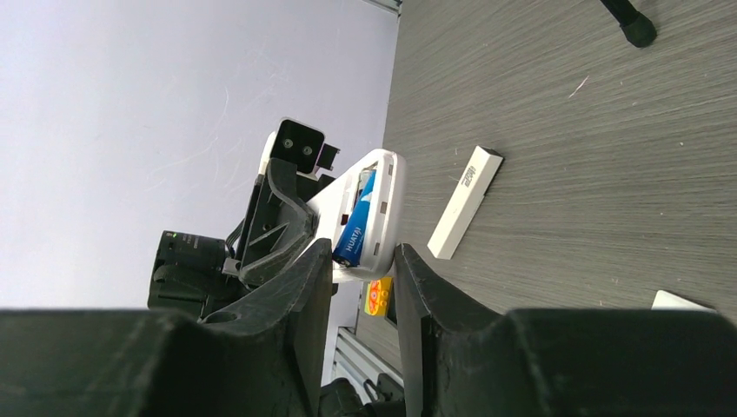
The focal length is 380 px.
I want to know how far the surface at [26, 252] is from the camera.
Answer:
22.9 inches.
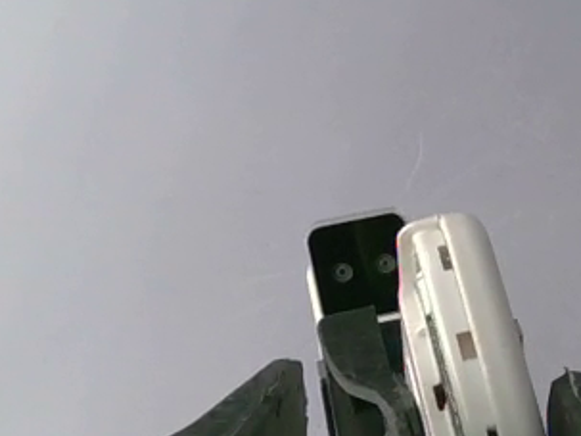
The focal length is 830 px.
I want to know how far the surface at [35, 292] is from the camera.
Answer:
28.6 inches.
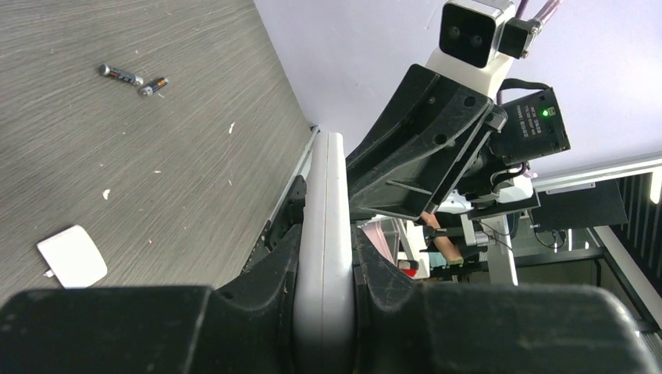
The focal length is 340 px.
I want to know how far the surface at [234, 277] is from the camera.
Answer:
17.6 inches.
